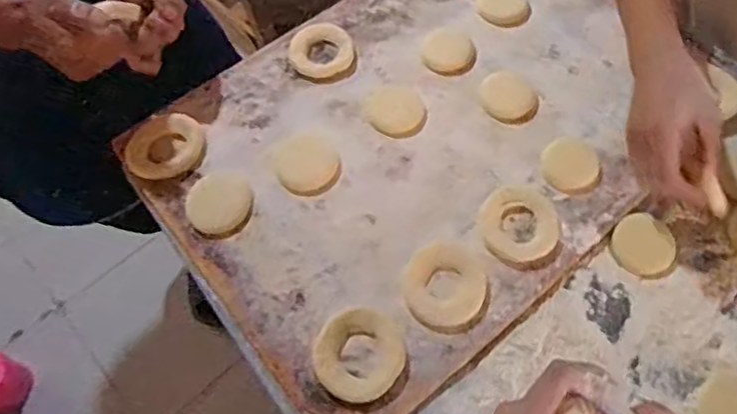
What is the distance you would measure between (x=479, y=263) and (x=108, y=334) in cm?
138.8

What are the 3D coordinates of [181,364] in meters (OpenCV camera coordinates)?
(-0.447, 0.383, 1.726)

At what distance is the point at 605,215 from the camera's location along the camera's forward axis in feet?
2.100

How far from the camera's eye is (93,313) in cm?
177.4

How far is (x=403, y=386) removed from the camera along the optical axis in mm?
596

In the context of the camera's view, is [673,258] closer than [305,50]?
Yes

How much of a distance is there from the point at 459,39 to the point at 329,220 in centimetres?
27.6

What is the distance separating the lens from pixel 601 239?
2.083 ft

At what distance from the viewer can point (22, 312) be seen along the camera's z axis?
5.792ft

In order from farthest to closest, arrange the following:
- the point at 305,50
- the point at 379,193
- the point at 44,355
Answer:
1. the point at 44,355
2. the point at 305,50
3. the point at 379,193

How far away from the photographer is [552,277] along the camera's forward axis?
0.623 m

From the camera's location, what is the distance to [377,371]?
23.67 inches

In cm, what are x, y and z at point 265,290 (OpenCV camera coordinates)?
(-9.3, 7.8, 64.7)

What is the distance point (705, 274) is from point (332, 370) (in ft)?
1.218

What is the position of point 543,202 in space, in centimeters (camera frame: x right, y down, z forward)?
(18.3, -0.5, 65.1)

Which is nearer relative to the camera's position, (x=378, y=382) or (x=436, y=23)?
(x=378, y=382)

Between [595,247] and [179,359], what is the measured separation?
4.365 ft

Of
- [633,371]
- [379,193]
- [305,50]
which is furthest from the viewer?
[305,50]

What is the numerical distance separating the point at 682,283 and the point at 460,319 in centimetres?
22.3

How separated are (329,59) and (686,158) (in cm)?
41.7

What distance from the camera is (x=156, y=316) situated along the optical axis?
1.766 m

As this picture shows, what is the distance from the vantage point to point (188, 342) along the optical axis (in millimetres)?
1735

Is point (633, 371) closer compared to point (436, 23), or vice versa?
point (633, 371)
